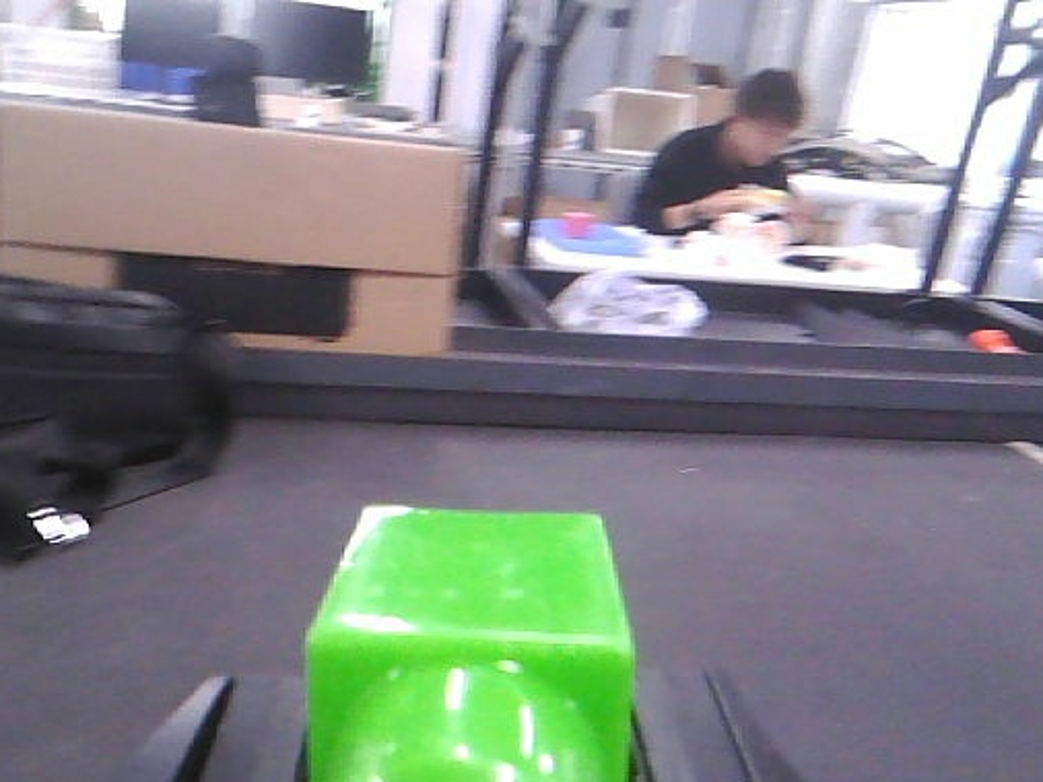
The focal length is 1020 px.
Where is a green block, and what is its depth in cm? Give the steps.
Position in the image: (470, 648)
Endpoints: (310, 743), (627, 760)
Span in the image = √((627 - 310)² + (760 - 743)²) = 317 px
Physical span ≈ 3.0 cm
Distance = focal length × physical span / span in the image = 1020 × 3.0 / 317 = 9.7 cm
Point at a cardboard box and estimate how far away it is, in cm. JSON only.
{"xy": [357, 217], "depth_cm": 101.1}
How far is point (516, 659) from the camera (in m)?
0.10
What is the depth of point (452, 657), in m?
0.10
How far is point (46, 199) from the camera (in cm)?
95.2
